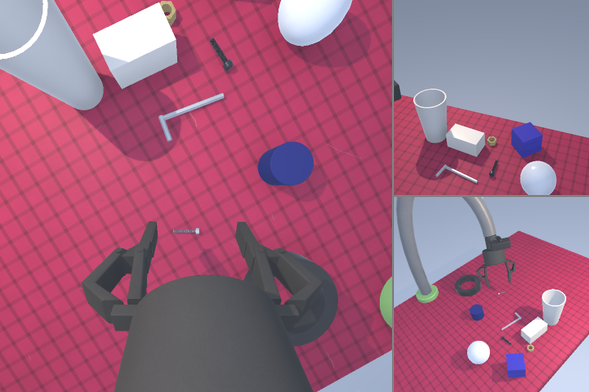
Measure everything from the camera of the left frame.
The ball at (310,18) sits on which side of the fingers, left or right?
Right
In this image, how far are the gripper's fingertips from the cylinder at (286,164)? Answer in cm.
11.9 cm
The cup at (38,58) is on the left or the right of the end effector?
Left
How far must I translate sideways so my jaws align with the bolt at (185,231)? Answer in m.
0.010 m to the left
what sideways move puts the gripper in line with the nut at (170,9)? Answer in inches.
1.1 in to the left
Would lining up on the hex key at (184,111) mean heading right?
No
